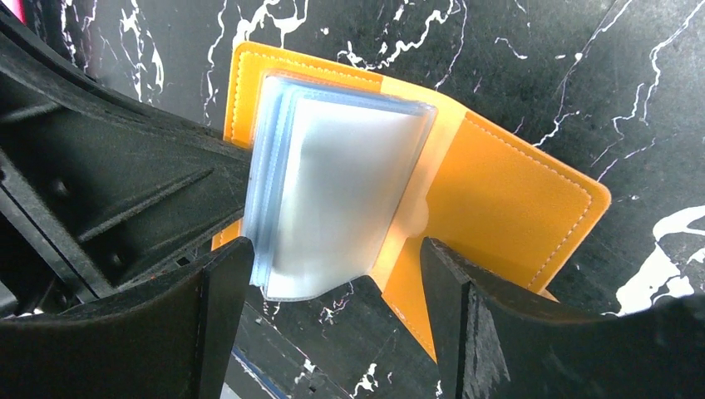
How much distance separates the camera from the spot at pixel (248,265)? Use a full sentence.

The spot at pixel (248,265) appears at a camera distance of 143 millimetres.

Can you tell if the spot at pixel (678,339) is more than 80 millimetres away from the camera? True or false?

False.

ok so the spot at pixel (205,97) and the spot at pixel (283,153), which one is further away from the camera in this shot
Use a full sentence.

Between the spot at pixel (205,97) and the spot at pixel (283,153), the object deeper in the scene is the spot at pixel (205,97).

